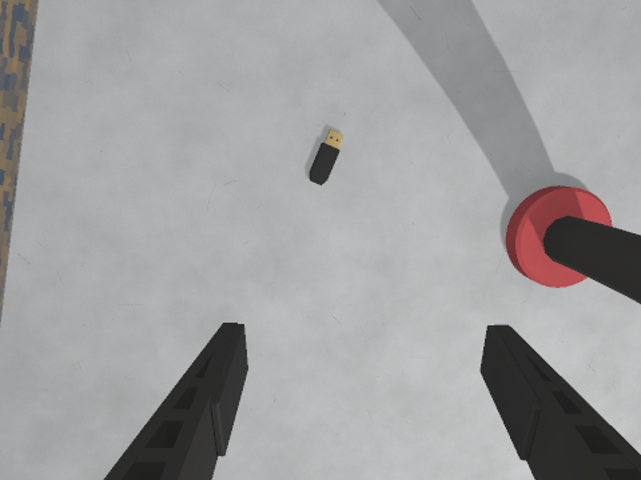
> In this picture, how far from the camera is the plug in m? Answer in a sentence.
Along the camera's viewing axis, the plug is 0.36 metres out.
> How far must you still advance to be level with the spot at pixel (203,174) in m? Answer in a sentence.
Ignoring sideways offset, the spot at pixel (203,174) is ahead of the fingertips along the gripper's pointing direction by 0.23 metres.
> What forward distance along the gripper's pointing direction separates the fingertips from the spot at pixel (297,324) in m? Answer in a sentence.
Projected onto the approach axis, the distance from the fingertips to the spot at pixel (297,324) comes to 0.22 metres.
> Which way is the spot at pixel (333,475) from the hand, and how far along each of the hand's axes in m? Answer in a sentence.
The move that takes the tool tip to the spot at pixel (333,475), in its own frame, is 0.01 metres left, 0.29 metres down and 0.19 metres forward.
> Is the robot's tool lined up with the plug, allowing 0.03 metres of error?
yes
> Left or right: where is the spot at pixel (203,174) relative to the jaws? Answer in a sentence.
The lateral correction needed for the spot at pixel (203,174) is to the left.
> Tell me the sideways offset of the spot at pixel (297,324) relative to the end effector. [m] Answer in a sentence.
Taken left-right from the claw, the spot at pixel (297,324) is located 0.04 metres left.
